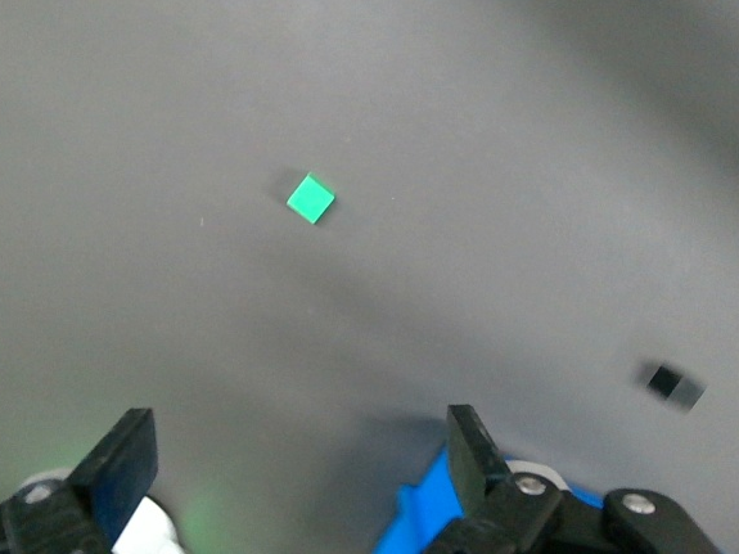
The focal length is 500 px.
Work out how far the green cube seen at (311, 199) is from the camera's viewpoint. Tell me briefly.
Close to 538 mm.

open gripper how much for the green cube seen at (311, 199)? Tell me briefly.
About 39 mm, judging by the image.

